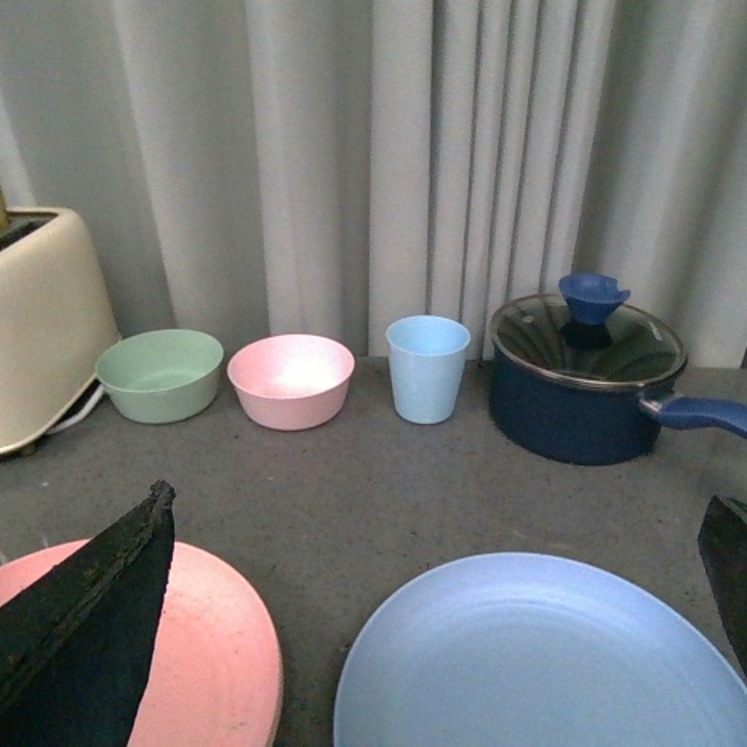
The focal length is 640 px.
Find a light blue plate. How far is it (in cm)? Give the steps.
Pixel: (512, 650)
Endpoints: (351, 650), (715, 650)
Span in pixels = 715 − 351 = 364 px
Real span ≈ 20.8 cm
Depth = focal length × real span / span in pixels = 640 × 20.8 / 364 = 36.6 cm
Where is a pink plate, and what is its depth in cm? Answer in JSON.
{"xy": [213, 691], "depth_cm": 34.9}
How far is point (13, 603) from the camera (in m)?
0.073
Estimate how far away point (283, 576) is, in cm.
43.6
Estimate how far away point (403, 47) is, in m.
0.518
